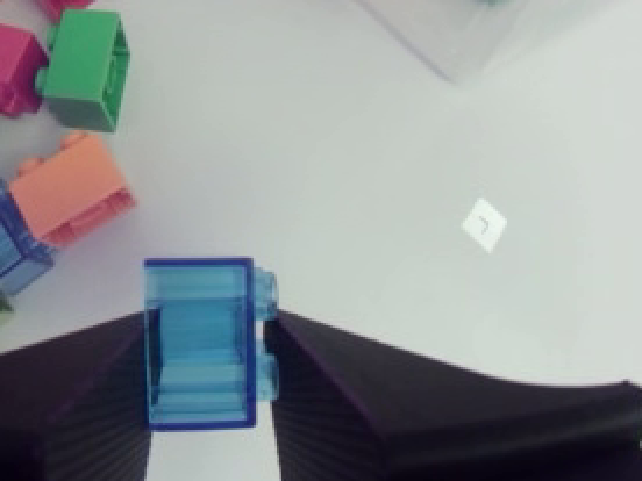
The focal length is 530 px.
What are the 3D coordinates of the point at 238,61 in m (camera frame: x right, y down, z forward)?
(-0.029, -0.066, 0.185)

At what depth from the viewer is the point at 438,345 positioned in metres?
0.19

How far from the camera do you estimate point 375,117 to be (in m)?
0.19

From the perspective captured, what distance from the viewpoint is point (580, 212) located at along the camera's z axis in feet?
0.69

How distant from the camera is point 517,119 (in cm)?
20.8

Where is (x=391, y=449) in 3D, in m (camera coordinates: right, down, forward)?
(0.007, 0.018, 0.044)

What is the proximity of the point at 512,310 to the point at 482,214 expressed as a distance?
1.54 inches

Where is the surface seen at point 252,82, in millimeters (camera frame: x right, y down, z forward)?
(-24, -57, 185)

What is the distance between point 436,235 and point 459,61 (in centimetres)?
6.5

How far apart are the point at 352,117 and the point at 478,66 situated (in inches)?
2.00

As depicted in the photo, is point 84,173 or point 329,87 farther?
point 329,87

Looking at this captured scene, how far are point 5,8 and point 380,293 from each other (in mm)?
182

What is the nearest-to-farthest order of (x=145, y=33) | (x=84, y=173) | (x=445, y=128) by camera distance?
1. (x=84, y=173)
2. (x=145, y=33)
3. (x=445, y=128)

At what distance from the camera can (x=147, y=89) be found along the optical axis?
0.578 feet

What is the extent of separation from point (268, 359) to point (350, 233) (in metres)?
0.09

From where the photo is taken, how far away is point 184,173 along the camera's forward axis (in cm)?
17.6

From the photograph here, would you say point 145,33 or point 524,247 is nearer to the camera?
point 145,33

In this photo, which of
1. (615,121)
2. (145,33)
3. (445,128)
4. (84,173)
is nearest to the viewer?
(84,173)

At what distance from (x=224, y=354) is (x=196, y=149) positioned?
10.1cm

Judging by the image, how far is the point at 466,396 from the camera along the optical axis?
0.183 ft

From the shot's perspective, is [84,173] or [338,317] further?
[338,317]

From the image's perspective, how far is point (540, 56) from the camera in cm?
21.6

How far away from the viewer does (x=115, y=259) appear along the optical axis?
167mm
